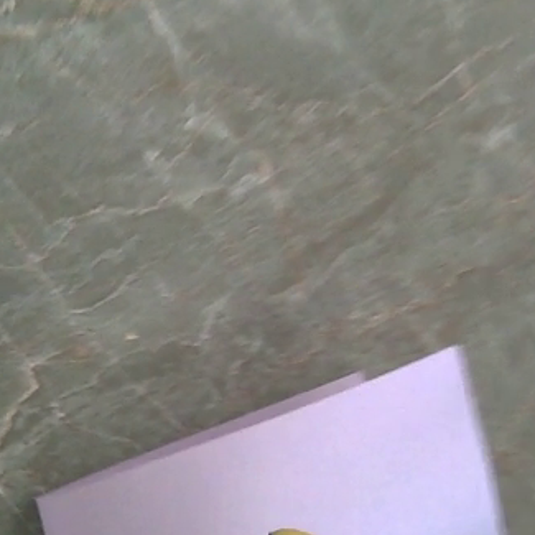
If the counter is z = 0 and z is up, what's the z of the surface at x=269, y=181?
It's 0.0 inches up.
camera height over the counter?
It's 5.3 inches up.
